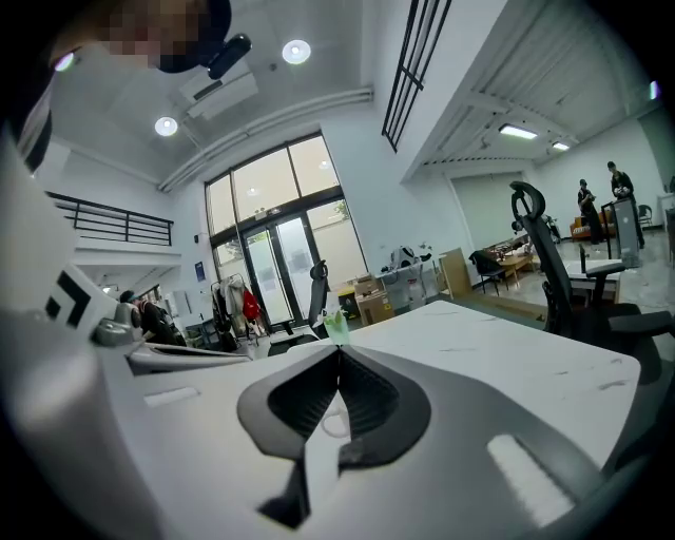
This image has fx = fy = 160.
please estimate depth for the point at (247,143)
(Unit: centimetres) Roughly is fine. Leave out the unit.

292

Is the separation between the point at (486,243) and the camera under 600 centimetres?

yes

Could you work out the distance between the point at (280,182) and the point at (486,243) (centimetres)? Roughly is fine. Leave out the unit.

490

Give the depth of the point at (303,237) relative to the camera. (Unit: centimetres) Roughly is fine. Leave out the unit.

337

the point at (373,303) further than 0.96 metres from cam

yes

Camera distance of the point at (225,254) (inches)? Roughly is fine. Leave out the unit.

135

